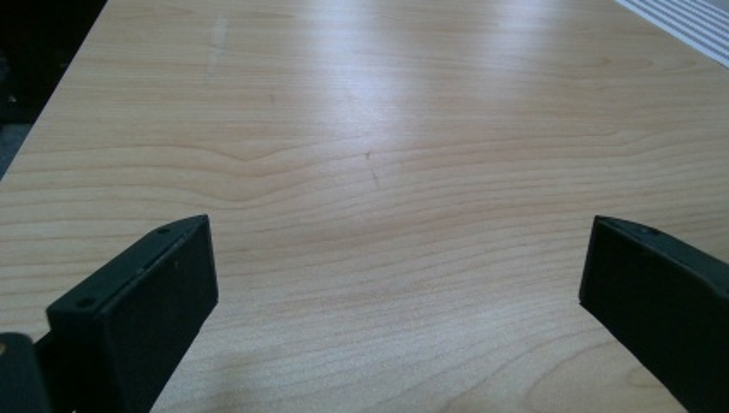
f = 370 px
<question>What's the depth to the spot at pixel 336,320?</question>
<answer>Looks like 5.0in.</answer>
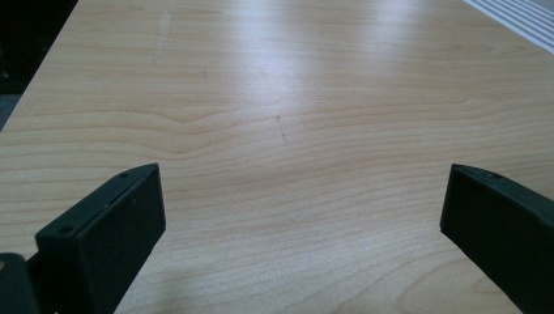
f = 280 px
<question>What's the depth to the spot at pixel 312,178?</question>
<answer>Looks like 6.1in.</answer>
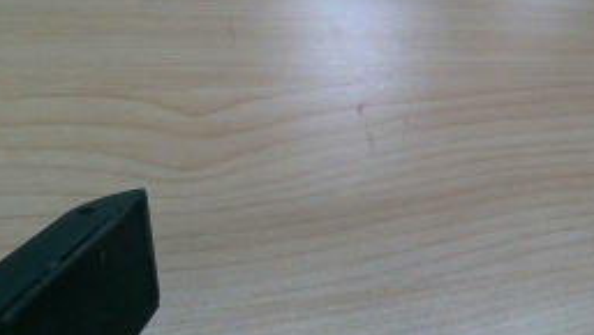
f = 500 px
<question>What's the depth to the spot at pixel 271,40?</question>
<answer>Looks like 8.3in.</answer>
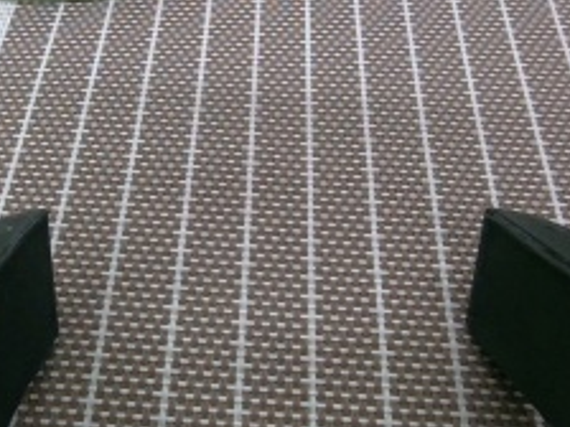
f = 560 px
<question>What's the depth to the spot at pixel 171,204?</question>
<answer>Looks like 4.5in.</answer>
